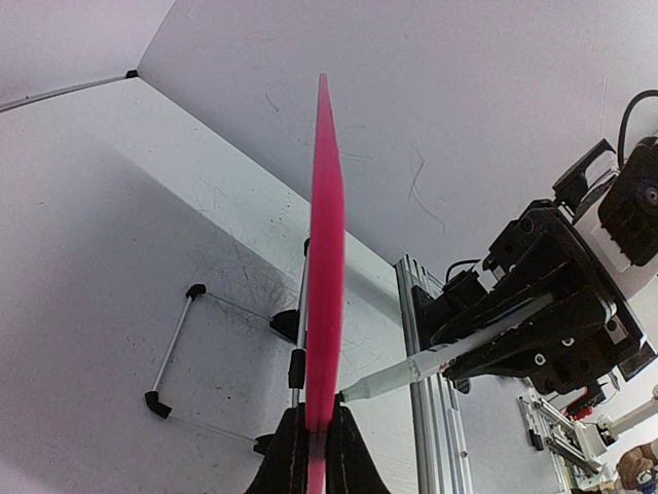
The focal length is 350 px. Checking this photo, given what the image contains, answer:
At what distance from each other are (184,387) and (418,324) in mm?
462

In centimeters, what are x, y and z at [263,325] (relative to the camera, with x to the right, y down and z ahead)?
(-6.5, 9.8, 39.3)

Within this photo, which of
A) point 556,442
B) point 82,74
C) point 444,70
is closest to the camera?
point 82,74

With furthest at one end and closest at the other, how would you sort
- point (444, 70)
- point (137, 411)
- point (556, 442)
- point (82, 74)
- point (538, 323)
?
point (556, 442) → point (444, 70) → point (82, 74) → point (137, 411) → point (538, 323)

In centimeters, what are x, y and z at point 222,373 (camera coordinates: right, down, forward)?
(-9.4, 12.7, 31.1)

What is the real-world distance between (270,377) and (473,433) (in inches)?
15.48

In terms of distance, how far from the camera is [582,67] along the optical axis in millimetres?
538

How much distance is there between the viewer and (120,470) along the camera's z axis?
185mm

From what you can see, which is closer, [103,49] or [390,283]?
[103,49]

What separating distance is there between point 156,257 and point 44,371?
0.593ft

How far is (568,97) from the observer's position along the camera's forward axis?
1.885 feet

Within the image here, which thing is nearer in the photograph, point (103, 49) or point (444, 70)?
point (103, 49)

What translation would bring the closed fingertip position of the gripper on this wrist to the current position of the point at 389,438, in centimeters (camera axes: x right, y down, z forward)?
(8.5, 19.5, 28.9)

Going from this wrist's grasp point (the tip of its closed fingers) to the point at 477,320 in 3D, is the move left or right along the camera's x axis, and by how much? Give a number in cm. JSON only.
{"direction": "right", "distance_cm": 6.5}

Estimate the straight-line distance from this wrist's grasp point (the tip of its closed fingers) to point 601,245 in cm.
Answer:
14.8

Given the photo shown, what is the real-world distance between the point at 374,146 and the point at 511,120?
0.296 meters

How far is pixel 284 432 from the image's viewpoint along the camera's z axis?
0.250 ft

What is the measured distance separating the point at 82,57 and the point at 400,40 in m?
0.577

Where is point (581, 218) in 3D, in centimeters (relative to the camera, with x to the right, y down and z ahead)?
(13.5, -1.1, 14.7)

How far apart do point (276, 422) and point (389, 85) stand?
595mm

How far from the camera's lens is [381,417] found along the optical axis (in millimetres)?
405

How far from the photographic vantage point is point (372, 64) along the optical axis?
60.6 cm

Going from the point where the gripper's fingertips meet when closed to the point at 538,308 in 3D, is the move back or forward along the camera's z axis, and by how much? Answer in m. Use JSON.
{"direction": "forward", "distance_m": 0.043}

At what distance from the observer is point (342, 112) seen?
65.5 centimetres

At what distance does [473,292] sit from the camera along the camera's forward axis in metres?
0.563

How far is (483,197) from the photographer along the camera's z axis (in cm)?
70.3

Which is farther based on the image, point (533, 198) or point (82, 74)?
point (533, 198)
